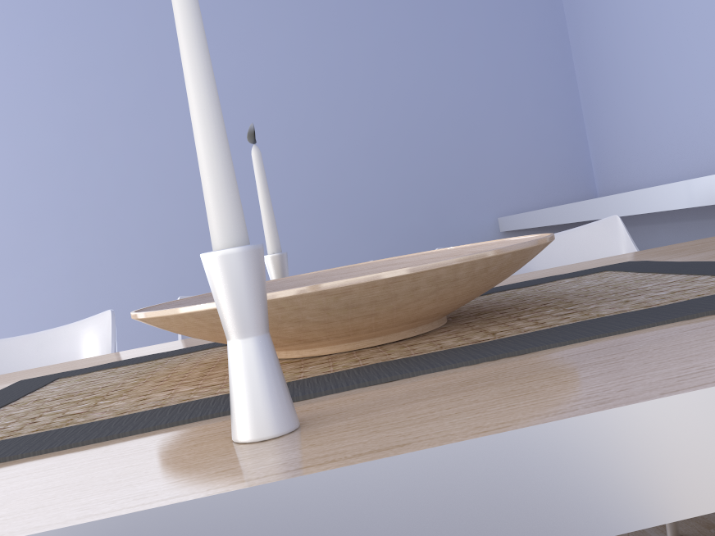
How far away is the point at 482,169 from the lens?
10.2ft

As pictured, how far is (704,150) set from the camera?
2.29 m

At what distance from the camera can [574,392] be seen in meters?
0.43

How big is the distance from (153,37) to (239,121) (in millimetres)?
490

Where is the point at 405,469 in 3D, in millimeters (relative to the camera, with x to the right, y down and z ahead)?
(25, 104, 377)

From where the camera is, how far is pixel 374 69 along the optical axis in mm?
3082

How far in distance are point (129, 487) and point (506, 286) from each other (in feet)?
2.75

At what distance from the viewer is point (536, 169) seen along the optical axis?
3.14 m

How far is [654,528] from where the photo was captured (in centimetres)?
181

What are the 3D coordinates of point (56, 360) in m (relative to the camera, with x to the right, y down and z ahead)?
(-0.65, 0.20, 1.60)

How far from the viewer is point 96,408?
0.71m

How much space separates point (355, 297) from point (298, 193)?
246cm

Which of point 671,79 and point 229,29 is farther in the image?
point 229,29

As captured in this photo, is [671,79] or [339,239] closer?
[671,79]

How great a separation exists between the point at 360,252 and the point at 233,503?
2726mm

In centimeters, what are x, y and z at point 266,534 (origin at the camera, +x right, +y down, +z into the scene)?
(-5, 13, 37)

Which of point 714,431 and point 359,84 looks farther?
point 359,84

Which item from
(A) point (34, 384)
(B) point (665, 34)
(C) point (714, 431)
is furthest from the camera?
(B) point (665, 34)

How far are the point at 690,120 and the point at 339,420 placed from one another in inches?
87.9

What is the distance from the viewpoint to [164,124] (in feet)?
9.91

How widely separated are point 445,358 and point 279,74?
8.62 ft

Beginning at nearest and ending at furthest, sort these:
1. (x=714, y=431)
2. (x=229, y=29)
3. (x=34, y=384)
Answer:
1. (x=714, y=431)
2. (x=34, y=384)
3. (x=229, y=29)

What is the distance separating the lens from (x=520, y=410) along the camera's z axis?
417 millimetres
